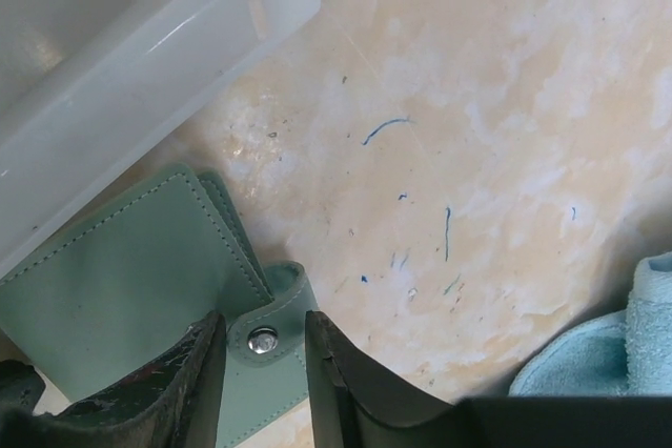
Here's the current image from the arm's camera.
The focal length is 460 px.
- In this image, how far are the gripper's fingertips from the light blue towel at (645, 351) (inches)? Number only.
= 7.5
